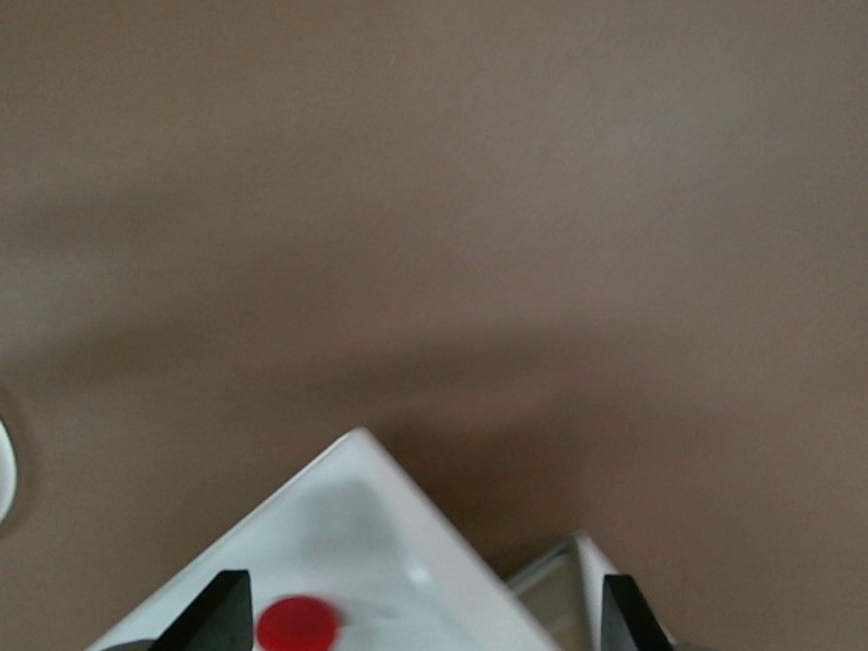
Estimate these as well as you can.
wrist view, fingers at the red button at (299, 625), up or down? down
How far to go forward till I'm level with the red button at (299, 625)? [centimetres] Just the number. 6.7
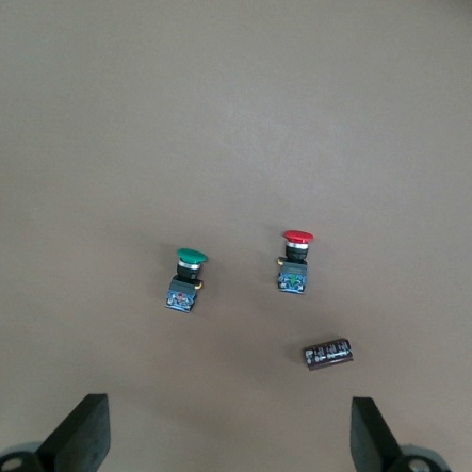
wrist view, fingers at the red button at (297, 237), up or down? up
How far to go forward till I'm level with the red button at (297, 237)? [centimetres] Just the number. 36.6
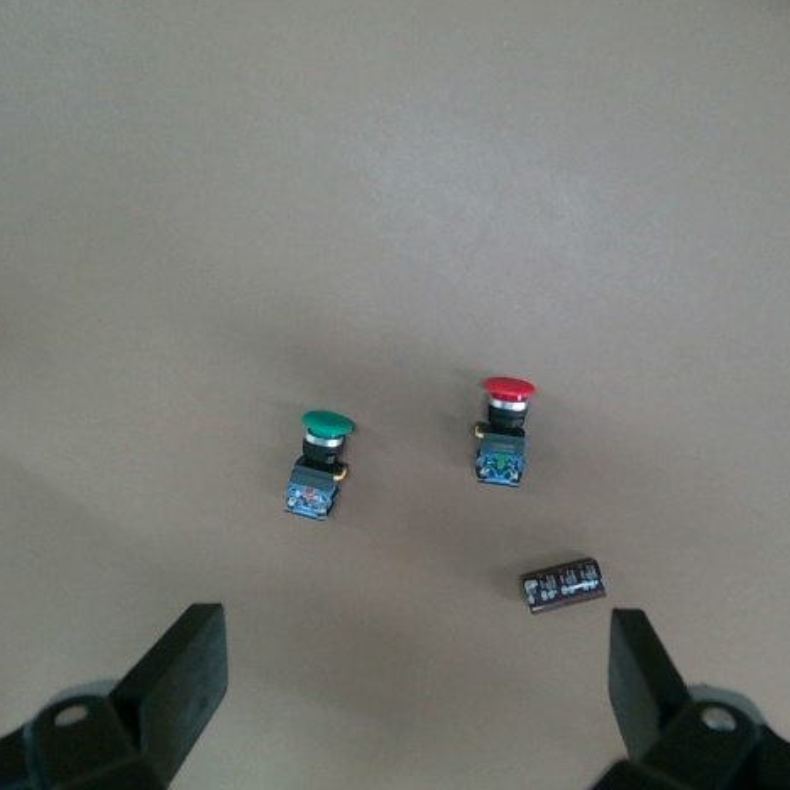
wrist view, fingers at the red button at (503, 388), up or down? up
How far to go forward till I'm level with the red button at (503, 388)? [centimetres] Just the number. 32.6
